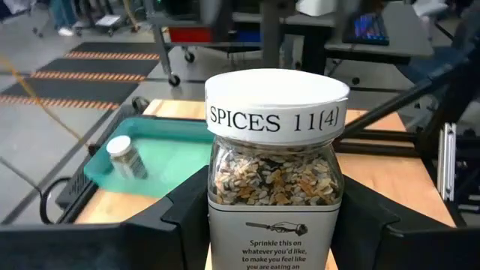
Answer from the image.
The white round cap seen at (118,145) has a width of 49 millimeters.
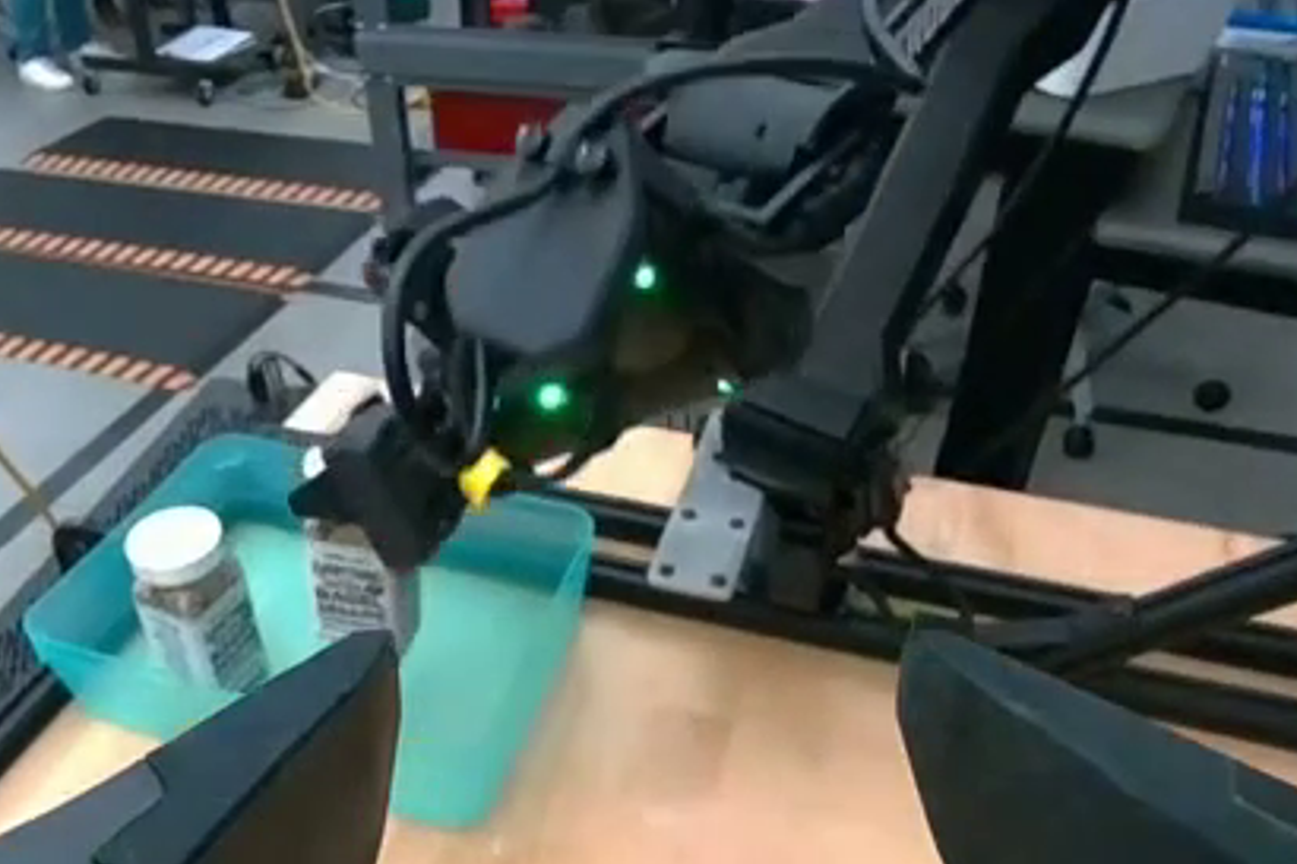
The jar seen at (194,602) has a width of 51 millimeters.
